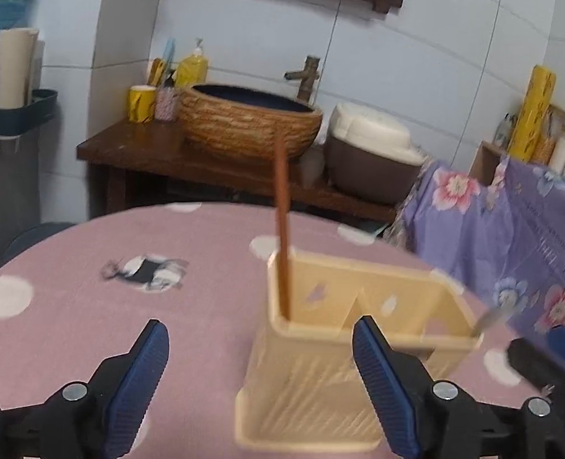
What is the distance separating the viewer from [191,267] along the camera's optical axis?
0.433 m

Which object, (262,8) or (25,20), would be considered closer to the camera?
(25,20)

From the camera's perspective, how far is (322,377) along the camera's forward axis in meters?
0.191

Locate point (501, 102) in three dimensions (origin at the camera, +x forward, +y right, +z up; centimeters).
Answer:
(110.9, 87.9, 50.2)

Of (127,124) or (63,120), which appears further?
(127,124)

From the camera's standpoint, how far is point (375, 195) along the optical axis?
2.558 feet

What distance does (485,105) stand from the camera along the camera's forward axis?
111.7 cm

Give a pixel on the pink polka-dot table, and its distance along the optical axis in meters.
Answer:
[46, 307], 0.303 meters

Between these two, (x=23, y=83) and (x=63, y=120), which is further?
(x=63, y=120)

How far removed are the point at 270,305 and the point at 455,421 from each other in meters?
0.124

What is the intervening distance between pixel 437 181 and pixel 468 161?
1.852ft

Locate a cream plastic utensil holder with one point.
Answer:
(333,363)

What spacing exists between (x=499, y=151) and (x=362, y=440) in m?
1.213

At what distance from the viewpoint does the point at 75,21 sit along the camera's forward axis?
23.96 inches

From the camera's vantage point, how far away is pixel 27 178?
0.738 m

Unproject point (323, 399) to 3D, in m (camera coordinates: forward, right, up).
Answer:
(0.205, 0.028, -0.110)

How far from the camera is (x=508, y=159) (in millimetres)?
1002

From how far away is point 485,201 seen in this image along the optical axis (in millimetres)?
806

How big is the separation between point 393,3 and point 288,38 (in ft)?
1.235

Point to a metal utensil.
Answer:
[494,319]
